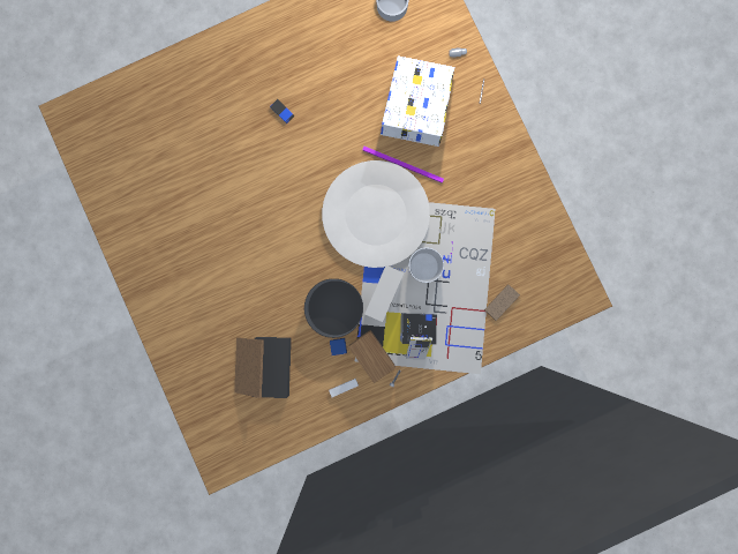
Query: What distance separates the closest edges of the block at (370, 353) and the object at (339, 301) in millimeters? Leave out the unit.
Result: 22
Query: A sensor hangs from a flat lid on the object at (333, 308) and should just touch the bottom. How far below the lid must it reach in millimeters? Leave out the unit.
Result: 57
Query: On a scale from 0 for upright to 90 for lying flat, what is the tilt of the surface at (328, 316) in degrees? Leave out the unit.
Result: 90
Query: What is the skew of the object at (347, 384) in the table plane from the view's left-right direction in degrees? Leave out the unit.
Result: 24
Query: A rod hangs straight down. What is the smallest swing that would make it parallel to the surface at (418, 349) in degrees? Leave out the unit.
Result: 21
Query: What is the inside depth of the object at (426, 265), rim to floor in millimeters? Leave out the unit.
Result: 51
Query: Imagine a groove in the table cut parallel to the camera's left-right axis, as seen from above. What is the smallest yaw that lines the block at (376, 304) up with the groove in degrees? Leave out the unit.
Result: 66
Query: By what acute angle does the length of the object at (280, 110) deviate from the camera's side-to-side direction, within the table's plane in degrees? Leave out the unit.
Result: 45
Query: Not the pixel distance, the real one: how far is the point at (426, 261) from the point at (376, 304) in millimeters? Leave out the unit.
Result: 160
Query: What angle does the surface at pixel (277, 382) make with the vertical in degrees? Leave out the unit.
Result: 90
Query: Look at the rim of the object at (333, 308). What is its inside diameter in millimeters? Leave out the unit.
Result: 124
